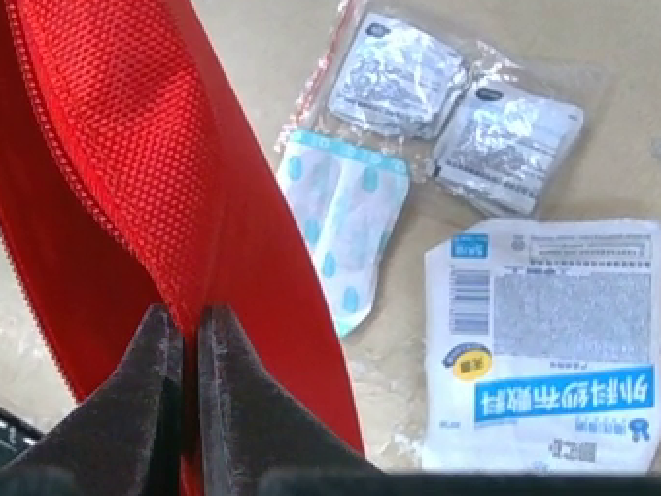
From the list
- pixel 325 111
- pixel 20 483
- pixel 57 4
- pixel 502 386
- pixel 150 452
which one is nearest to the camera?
pixel 20 483

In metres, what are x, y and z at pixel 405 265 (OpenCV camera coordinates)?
(0.033, 0.008, 0.398)

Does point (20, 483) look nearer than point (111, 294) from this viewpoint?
Yes

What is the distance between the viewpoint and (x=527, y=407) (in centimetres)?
37.4

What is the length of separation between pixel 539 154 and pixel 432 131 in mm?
47

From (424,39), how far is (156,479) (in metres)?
0.344

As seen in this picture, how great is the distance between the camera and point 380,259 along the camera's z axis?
39.9 cm

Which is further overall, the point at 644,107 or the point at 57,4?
the point at 644,107

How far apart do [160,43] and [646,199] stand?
30.1cm

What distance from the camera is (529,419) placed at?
1.230 feet

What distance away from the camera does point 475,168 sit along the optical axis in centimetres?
38.4

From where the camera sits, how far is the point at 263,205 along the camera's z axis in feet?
0.540

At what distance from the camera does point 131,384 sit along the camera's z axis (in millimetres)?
102

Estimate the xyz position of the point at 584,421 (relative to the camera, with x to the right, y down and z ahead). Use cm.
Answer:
(10.3, 7.1, 36.9)

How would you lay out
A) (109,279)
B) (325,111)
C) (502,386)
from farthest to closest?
(325,111) > (502,386) > (109,279)

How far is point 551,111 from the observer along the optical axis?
1.250ft

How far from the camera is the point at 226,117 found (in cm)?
14.6

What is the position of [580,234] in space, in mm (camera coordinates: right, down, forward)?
(102, -6, 370)

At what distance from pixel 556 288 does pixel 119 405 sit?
301 mm

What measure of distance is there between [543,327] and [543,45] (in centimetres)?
12.5

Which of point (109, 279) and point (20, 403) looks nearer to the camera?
point (109, 279)

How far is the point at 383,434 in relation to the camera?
39.9 centimetres

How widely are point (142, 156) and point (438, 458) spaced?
0.938ft
